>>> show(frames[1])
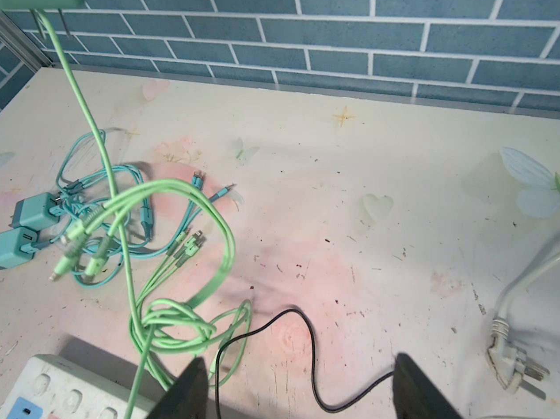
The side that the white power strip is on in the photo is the left.
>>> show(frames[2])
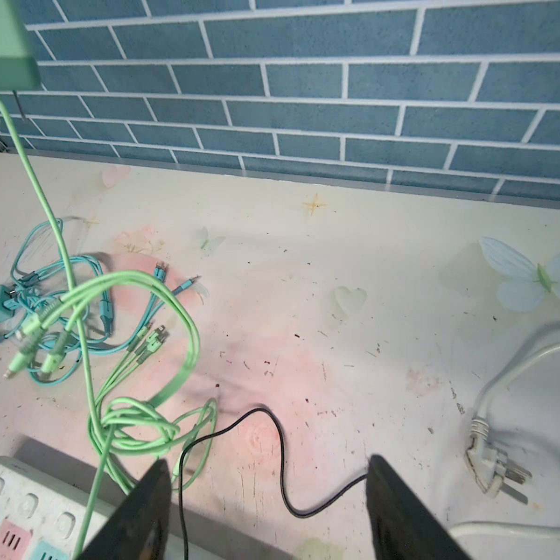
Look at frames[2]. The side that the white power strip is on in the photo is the left.
